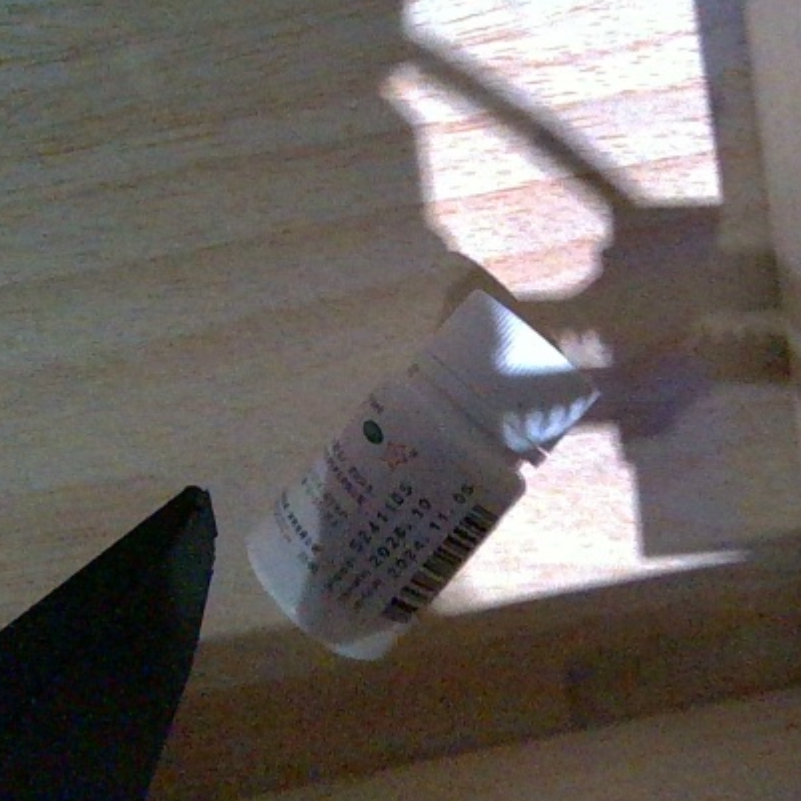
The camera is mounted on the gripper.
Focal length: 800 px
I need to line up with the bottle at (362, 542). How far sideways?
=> Left 22 mm
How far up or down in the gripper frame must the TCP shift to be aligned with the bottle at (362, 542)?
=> Down 7 mm
